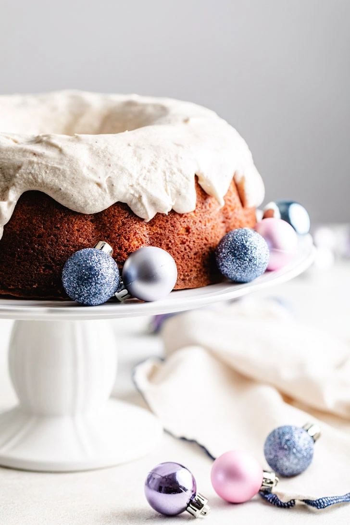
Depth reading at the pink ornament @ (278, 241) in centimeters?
61.9 cm
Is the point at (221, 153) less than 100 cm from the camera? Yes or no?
yes
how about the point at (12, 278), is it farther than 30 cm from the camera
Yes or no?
yes
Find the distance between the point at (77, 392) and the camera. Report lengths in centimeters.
65.6 cm
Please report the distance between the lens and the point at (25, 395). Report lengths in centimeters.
65.7 cm
